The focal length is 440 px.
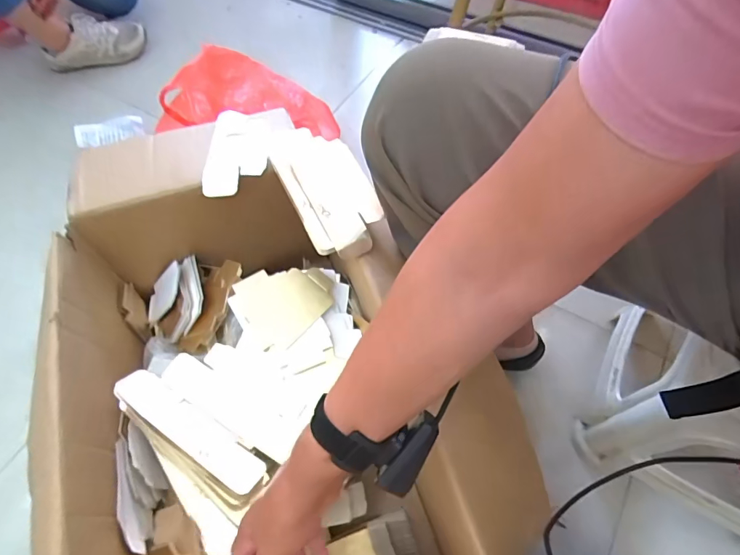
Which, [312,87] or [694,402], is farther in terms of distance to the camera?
[312,87]

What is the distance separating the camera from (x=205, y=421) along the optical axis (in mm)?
509

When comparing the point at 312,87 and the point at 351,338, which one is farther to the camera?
the point at 312,87

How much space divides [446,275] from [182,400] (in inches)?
15.87

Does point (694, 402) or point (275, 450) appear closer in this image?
point (694, 402)

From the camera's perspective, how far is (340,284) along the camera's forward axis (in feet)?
1.99

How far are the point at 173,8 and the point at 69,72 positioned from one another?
32.2 cm

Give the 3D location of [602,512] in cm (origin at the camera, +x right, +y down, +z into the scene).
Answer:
(32.2, 32.5, 60.1)

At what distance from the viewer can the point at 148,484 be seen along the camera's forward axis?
504 mm

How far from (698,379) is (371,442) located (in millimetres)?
375

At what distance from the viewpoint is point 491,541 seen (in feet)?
1.22

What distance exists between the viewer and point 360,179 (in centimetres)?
53.3

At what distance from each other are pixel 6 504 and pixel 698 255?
90.1 cm

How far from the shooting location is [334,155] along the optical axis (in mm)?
559

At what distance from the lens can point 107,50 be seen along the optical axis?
108.0 centimetres

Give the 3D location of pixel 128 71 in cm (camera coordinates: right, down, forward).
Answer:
(-62.8, -53.5, 113.0)

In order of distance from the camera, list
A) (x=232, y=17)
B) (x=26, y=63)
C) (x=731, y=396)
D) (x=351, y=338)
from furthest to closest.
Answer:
(x=232, y=17), (x=26, y=63), (x=351, y=338), (x=731, y=396)

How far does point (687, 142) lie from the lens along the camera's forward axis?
0.17 m

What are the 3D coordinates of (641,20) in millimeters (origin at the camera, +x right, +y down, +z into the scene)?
(104, -98, 166)

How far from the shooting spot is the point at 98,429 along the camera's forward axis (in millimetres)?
479

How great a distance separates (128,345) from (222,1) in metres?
1.12

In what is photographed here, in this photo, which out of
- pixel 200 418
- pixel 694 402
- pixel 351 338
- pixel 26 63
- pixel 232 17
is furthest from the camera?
pixel 232 17

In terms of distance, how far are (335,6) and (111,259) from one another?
40.26 inches
